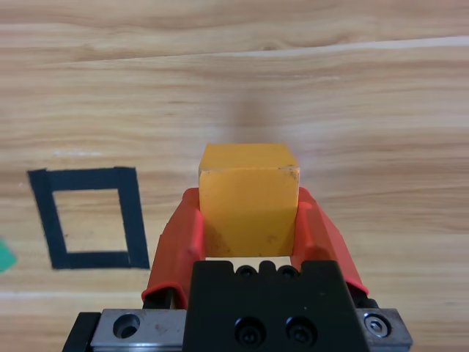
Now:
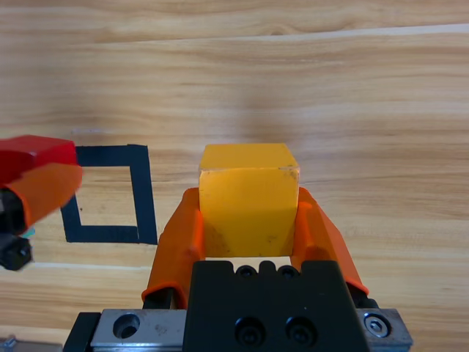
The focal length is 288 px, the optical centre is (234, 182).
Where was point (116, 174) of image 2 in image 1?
[103, 197]
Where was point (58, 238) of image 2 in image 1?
[43, 267]
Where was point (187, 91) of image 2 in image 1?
[177, 109]
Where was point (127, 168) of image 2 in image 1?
[115, 191]
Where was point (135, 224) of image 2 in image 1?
[125, 249]
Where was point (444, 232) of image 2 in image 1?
[446, 246]
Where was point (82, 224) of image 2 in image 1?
[68, 250]
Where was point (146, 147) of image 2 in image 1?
[134, 168]
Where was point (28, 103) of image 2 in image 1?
[5, 125]
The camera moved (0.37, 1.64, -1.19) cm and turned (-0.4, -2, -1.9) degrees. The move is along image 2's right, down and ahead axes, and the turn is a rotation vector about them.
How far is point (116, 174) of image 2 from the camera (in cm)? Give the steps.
Match in image 1: (103, 197)
Lens distortion: small
Corrected for the turn = (103, 197) rotated by (0.4, 2, 1.9) degrees = (115, 191)
Parallax in y = 191 - 174 = 17 px
Pixels from centre = 191 - 182 = 9 px
Depth = (focal length × move down - pixels from centre × move ahead) / parallax = (288 × 1.64 - 9 × (-1.19)) / 17 = (472.32 - (-10.71)) / 17 = 483.03 / 17 = 28.4 cm
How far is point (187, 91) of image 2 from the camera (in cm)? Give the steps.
Match in image 1: (177, 109)
Lens distortion: small
Corrected for the turn = (177, 109) rotated by (0.4, 2, 1.9) degrees = (190, 106)
Parallax in y = 106 - 91 = 15 px
Pixels from centre = 106 - 182 = -76 px
Depth = (focal length × move down - pixels from centre × move ahead) / parallax = (288 × 1.64 - (-76) × (-1.19)) / 15 = (472.32 - 90.44) / 15 = 381.88 / 15 = 25.5 cm
